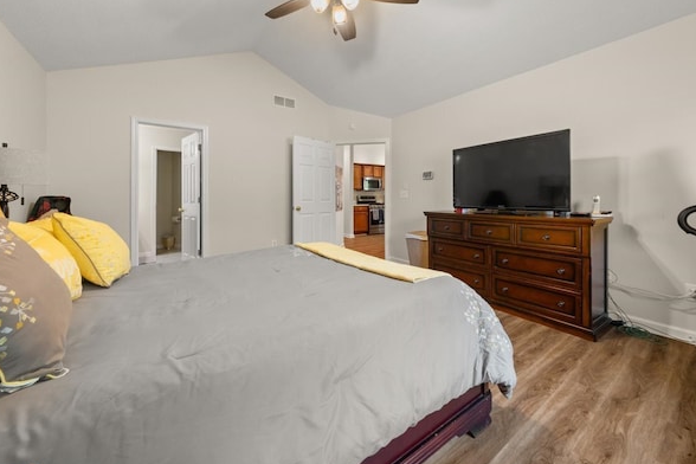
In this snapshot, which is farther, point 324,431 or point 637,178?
point 637,178

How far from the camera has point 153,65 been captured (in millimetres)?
3757

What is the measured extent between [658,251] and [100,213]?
5295 mm

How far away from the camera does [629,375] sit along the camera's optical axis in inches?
77.2

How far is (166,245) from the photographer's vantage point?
6.28 metres

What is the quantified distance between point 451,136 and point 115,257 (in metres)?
3.90

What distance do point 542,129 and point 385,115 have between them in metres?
2.44

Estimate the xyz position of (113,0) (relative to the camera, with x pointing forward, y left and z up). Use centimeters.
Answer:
(254, 185, 182)

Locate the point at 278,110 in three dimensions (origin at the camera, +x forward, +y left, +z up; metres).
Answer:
(4.77, 1.03, 1.79)

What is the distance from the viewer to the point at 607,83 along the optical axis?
2.80m

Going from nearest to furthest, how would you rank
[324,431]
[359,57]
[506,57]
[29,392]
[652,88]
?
[29,392], [324,431], [652,88], [506,57], [359,57]

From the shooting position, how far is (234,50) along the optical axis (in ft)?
13.8

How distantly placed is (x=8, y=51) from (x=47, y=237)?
7.70ft

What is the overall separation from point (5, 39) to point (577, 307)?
4.87 meters

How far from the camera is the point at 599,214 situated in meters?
2.63

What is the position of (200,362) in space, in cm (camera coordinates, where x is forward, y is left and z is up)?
(79, 37, -33)

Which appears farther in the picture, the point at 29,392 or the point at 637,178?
the point at 637,178

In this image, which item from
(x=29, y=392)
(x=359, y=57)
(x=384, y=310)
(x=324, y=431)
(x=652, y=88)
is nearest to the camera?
(x=29, y=392)

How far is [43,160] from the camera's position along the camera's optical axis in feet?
6.52

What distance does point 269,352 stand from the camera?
866 mm

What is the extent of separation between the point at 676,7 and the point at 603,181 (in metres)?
1.28

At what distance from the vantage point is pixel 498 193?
3.19 m

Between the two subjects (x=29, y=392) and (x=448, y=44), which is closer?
(x=29, y=392)
